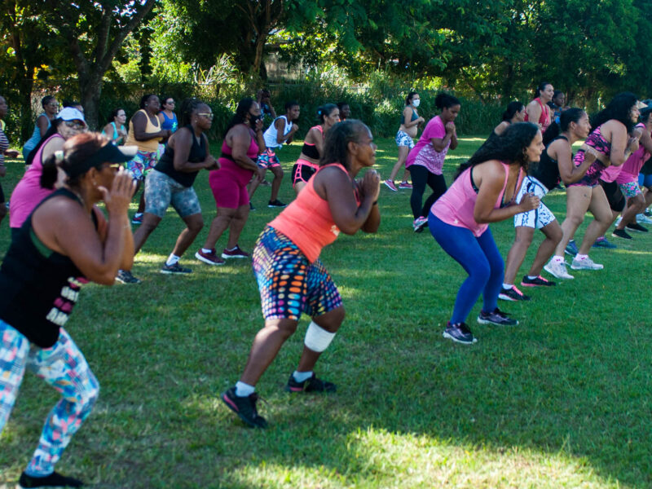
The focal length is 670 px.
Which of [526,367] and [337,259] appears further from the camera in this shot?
[337,259]

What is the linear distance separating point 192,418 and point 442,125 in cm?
706

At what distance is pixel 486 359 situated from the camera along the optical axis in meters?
5.18

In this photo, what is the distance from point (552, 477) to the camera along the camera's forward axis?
3490 millimetres

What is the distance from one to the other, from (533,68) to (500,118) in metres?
4.04

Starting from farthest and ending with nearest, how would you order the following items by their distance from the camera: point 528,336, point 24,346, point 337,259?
point 337,259
point 528,336
point 24,346

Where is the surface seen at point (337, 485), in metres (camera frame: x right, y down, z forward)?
(0.06, 1.21, 3.38)

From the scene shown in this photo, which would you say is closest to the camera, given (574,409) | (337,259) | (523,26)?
(574,409)

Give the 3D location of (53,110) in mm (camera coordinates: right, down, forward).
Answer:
(-4007, -1972, 10022)

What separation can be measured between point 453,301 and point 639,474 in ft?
10.6

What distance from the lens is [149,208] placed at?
7259mm

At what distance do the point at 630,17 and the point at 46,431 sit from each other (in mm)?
45680

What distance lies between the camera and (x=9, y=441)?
3.74 meters

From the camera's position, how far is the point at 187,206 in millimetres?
7311

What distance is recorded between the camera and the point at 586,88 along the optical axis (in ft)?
161

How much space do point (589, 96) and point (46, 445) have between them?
5528 cm

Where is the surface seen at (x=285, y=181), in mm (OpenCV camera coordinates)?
(-957, -1502, 16062)

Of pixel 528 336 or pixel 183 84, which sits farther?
pixel 183 84

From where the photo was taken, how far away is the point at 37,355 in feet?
9.66

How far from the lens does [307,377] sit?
4446 millimetres

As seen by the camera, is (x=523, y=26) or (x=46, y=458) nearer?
(x=46, y=458)

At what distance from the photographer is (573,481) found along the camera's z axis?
3448 mm

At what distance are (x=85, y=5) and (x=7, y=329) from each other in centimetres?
1701
